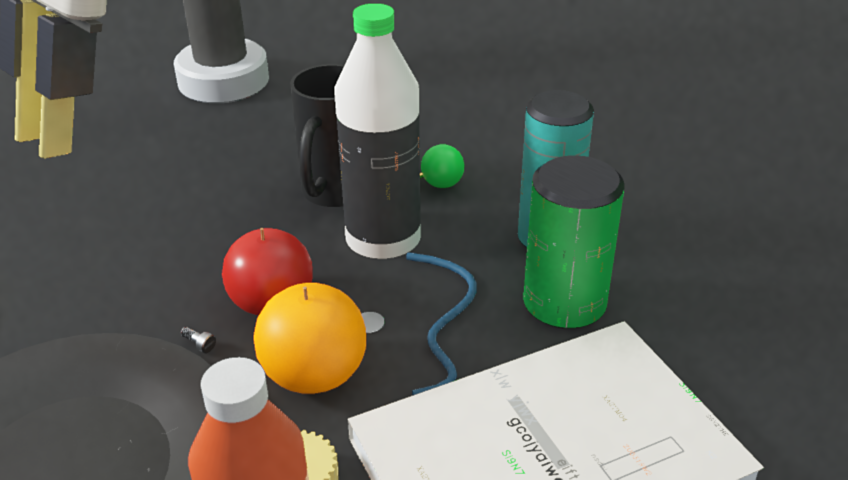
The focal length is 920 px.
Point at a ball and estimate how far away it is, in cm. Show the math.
Pixel: (442, 166)
Edge pixels: (442, 145), (442, 187)
Size in pixels = 187 - 145 = 42 px
True size ~ 3.9 cm
Depth = focal length * true size / size in pixels = 920 * 3.9 / 42 = 85.4 cm
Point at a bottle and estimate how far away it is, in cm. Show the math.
Pixel: (379, 140)
Edge pixels: (338, 131), (418, 130)
Size in pixels = sqrt((418 - 338)**2 + (131 - 130)**2) = 80 px
True size ~ 6.3 cm
Depth = focal length * true size / size in pixels = 920 * 6.3 / 80 = 72.5 cm
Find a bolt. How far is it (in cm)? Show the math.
Pixel: (200, 340)
Edge pixels: (181, 330), (213, 346)
Size in pixels = sqrt((213 - 181)**2 + (346 - 330)**2) = 36 px
True size ~ 2.9 cm
Depth = focal length * true size / size in pixels = 920 * 2.9 / 36 = 74.1 cm
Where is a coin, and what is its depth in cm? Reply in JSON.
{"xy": [373, 322], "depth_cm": 72.2}
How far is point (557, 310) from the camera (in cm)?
70.3
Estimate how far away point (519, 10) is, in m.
1.20
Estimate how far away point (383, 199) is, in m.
0.75
